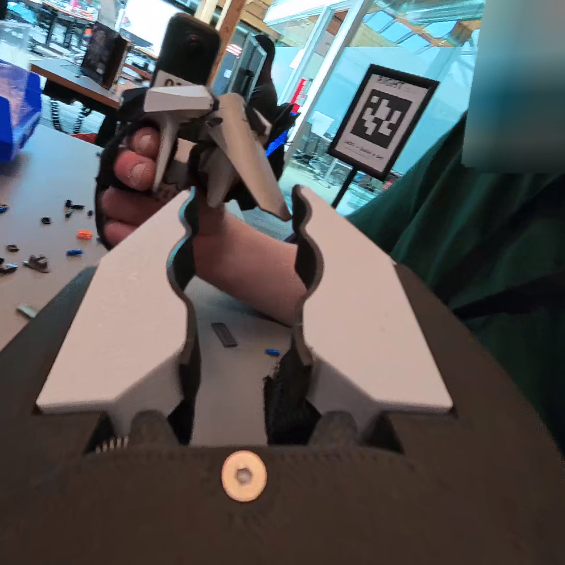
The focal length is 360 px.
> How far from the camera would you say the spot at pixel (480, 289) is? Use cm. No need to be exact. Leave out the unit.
32
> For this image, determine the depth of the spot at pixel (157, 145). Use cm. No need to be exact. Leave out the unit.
21
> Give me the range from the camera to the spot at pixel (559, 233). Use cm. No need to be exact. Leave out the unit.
28
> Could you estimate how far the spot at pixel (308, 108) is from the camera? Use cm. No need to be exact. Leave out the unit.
417
